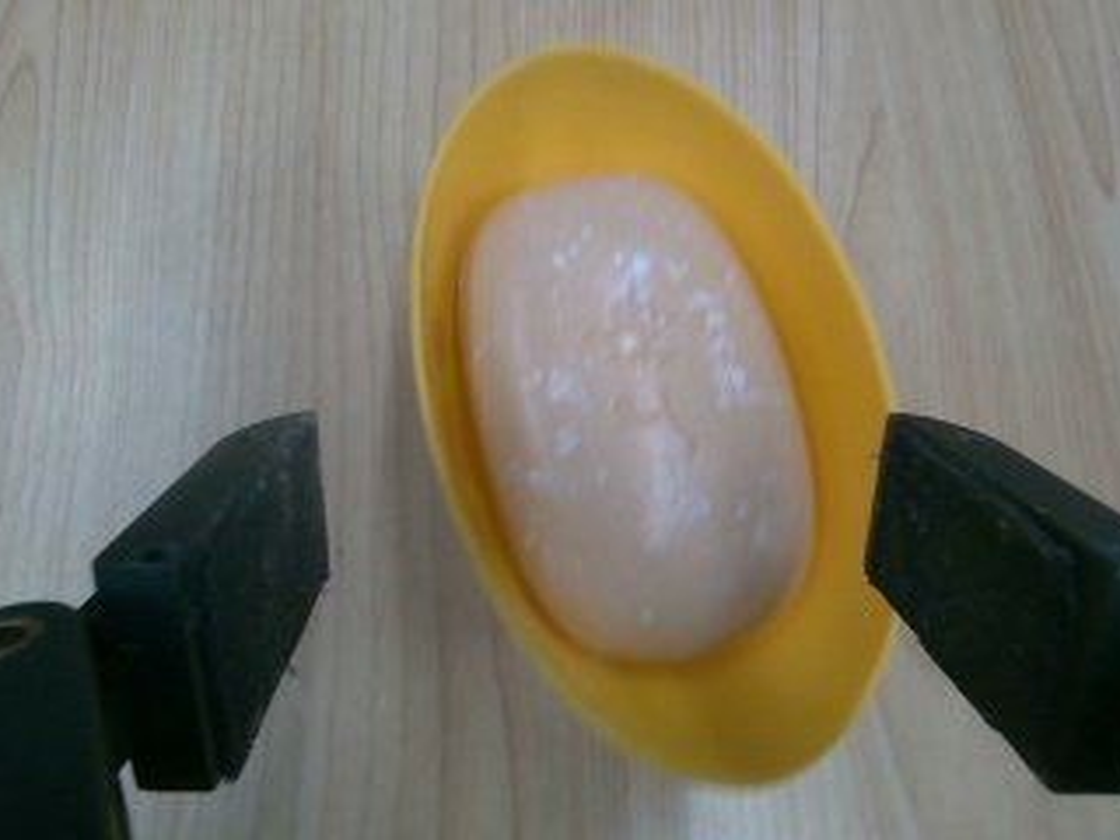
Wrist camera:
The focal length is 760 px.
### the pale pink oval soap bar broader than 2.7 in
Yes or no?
no

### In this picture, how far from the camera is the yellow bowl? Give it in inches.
4.9

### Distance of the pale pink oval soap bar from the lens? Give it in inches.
5.0

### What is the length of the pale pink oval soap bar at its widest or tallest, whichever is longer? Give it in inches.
3.4

